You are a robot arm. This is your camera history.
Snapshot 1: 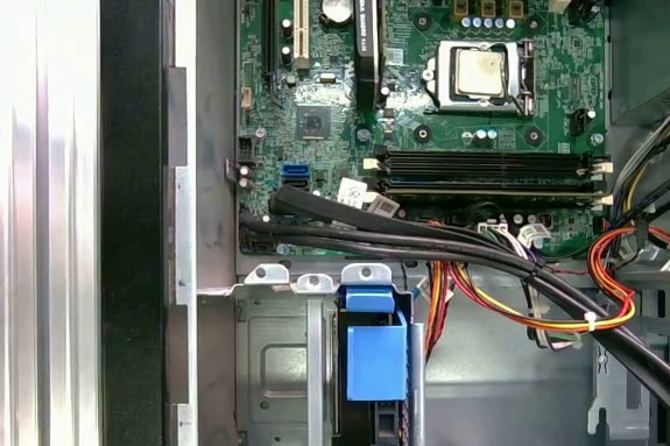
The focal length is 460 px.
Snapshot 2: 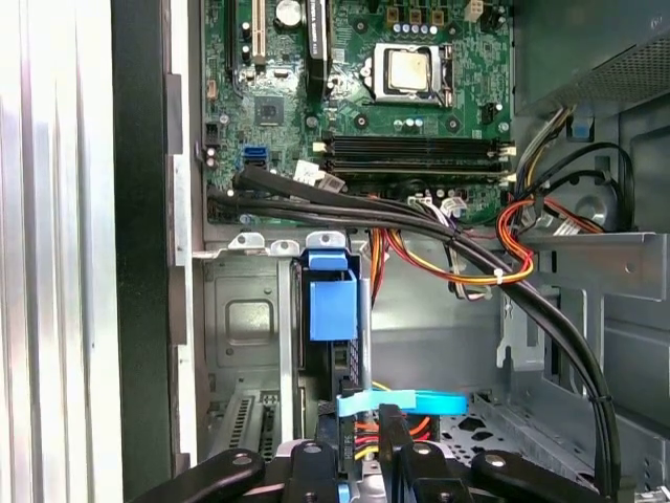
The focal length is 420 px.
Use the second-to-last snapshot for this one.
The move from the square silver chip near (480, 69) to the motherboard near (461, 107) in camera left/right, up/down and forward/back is 1.2 cm to the left, 2.5 cm down and 0.1 cm forward.
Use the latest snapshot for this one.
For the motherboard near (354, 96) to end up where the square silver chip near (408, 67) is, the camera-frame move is 4.3 cm to the right, 2.2 cm up and 0.3 cm back.
